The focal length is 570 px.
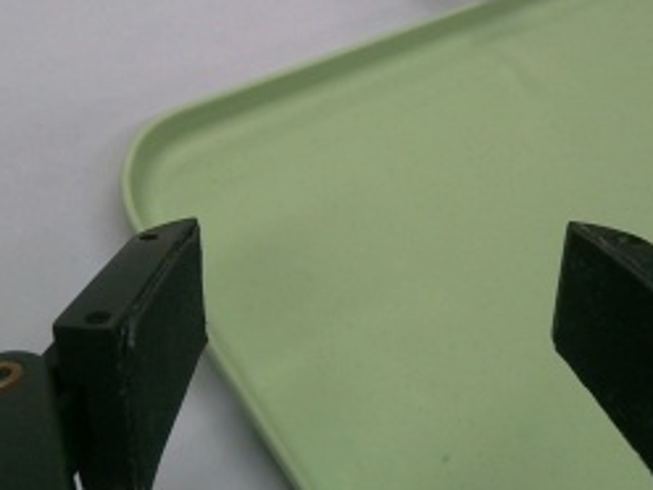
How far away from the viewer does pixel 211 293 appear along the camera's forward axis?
0.18 m

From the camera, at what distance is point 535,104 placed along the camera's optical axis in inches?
10.36

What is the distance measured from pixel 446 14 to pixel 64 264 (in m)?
0.19

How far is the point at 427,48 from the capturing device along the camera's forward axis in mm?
256

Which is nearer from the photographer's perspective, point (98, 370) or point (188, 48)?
point (98, 370)

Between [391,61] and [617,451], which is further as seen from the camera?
[391,61]

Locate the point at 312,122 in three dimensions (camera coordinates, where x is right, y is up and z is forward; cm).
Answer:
(-0.6, 4.7, 21.8)

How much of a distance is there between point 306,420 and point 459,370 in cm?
5.6

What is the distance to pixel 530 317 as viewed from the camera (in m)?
0.21

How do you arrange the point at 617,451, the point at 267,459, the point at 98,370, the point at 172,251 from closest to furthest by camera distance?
1. the point at 98,370
2. the point at 172,251
3. the point at 267,459
4. the point at 617,451

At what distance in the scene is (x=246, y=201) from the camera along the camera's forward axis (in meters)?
0.19

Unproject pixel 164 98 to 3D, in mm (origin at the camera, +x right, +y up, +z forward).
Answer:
(-59, 53, 209)

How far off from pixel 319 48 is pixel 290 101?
39mm

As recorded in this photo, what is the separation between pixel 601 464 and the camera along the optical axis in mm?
189

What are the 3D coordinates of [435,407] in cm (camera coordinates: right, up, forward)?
(3.5, -5.1, 18.1)

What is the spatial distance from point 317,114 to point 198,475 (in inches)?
5.29

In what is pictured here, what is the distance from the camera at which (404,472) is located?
0.17 meters

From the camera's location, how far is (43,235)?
17.3 centimetres

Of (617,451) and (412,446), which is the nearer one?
(412,446)

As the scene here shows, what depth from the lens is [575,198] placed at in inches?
9.56

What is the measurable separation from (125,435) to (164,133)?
0.14 metres

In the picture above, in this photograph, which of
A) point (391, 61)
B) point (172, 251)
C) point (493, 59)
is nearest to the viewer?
point (172, 251)

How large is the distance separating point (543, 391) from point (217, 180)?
0.436 feet
